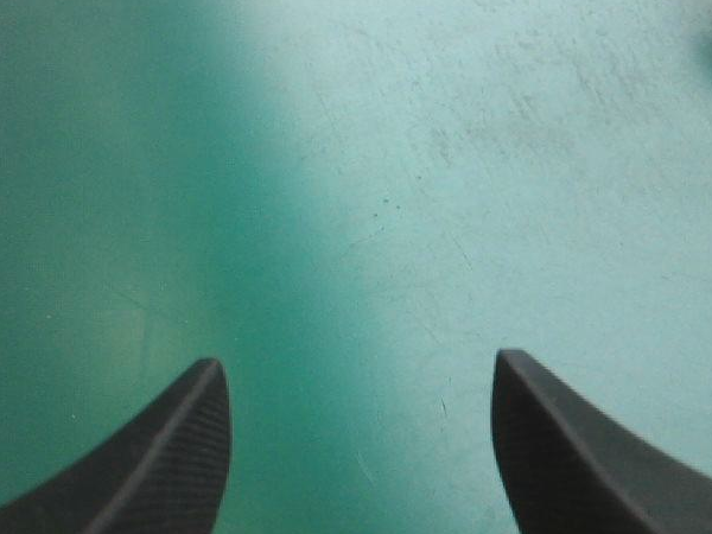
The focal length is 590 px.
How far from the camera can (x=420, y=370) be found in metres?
0.347

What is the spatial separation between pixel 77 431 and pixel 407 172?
272 mm

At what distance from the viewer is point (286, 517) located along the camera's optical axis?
32.3cm

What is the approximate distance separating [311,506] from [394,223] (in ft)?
0.597

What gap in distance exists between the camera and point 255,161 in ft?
1.465

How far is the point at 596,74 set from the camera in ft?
1.407

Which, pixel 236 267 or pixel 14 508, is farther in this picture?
pixel 236 267

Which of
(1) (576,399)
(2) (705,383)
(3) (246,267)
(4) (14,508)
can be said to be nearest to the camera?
(4) (14,508)

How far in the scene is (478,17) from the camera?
0.479 metres

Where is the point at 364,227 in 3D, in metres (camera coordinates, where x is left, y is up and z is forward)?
(-0.006, 0.027, 0.401)

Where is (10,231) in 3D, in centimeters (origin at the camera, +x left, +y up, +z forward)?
(26.7, 2.7, 45.7)

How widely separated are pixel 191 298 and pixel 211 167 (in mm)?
112

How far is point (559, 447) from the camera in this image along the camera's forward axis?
8.6 cm

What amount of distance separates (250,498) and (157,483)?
0.875 ft

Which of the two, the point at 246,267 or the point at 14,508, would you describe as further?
the point at 246,267

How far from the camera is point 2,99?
1.756ft

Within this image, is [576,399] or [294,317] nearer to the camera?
[576,399]

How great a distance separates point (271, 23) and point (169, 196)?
7.62 inches

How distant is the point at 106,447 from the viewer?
8.4cm

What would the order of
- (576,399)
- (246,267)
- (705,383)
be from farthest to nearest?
(246,267) > (705,383) > (576,399)

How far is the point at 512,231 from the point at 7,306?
1.167ft

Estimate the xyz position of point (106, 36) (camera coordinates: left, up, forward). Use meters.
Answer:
(0.237, 0.220, 0.553)

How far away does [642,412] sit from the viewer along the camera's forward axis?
0.316 metres
